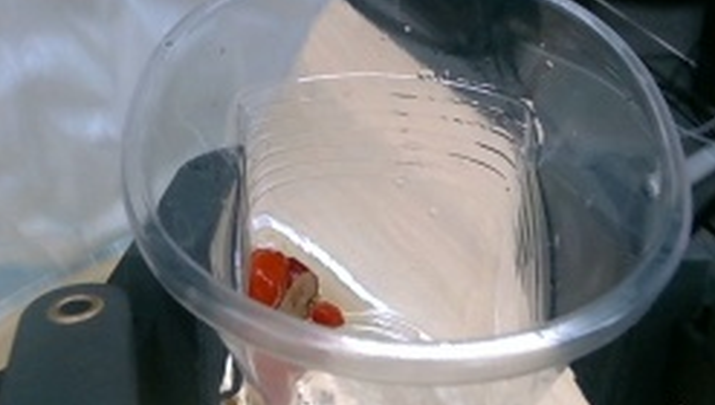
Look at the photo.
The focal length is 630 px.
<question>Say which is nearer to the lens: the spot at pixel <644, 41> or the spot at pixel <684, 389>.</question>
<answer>spot at pixel <684, 389></answer>
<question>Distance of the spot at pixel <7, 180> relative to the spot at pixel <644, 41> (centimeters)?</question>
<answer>227.4</answer>
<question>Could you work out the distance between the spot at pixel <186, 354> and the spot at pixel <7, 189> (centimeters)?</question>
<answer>18.1</answer>
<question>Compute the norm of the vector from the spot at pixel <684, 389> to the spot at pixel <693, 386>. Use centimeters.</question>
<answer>0.2</answer>
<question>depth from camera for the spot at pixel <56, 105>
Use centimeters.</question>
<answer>20.6</answer>
